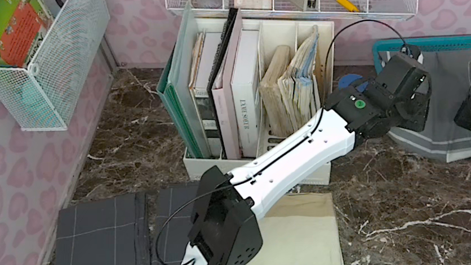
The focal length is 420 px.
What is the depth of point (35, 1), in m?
0.801
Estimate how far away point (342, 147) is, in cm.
59.0
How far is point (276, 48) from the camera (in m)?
0.994
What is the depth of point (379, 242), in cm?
89.9
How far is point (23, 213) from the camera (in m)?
0.882
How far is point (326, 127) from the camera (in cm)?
58.5
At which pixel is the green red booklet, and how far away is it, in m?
(12, 19), 0.748 m
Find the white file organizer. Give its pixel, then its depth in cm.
(258, 79), 93.3 cm
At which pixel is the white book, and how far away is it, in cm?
(245, 83), 83.3 cm
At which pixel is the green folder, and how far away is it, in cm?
(173, 91), 77.1 cm
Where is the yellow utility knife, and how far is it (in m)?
(342, 0), 0.996 m
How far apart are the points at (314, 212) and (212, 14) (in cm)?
50.2
